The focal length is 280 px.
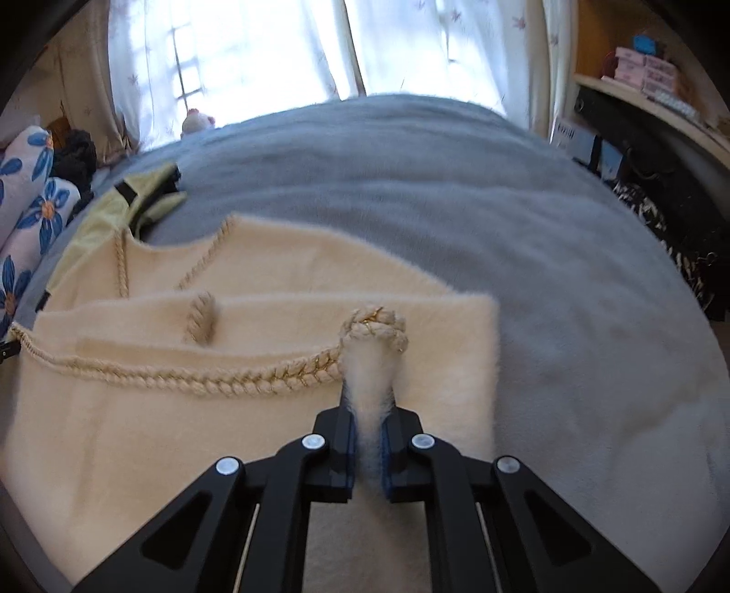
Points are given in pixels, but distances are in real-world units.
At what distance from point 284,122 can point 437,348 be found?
0.753 metres

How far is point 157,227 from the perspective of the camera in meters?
0.327

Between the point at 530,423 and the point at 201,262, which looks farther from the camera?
the point at 201,262

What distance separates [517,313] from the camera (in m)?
0.205

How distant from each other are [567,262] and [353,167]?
0.315 m

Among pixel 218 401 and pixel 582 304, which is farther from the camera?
pixel 582 304

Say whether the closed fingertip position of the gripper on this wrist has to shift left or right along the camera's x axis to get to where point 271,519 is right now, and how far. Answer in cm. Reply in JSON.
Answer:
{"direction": "left", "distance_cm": 2.1}

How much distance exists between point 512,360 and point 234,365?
190 mm

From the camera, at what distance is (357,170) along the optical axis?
366 millimetres

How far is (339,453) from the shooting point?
0.237 ft

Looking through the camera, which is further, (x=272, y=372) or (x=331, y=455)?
(x=272, y=372)

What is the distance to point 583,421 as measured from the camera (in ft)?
0.463

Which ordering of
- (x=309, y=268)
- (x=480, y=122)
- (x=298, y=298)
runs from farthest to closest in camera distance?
1. (x=480, y=122)
2. (x=309, y=268)
3. (x=298, y=298)

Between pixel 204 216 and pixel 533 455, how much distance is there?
17.31 inches

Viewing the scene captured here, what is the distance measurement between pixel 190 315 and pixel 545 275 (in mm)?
316

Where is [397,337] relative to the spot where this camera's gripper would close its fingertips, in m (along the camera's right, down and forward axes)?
(0.014, -0.026, 0.005)

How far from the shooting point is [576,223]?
284 millimetres

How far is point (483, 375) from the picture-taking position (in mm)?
152

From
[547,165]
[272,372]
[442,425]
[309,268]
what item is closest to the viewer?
[442,425]

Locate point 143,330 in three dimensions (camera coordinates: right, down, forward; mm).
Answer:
(-190, 13, 182)

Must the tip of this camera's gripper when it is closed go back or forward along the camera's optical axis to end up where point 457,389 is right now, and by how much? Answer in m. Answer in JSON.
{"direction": "forward", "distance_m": 0.021}

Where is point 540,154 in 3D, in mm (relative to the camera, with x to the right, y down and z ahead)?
(357, -328, 420)

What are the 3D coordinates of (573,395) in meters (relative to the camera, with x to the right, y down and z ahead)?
(0.150, 0.058, 0.155)

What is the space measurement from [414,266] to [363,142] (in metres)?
0.344

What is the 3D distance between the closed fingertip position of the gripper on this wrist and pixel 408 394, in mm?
35

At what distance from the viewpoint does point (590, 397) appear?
151 mm

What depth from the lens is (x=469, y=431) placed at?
130 millimetres
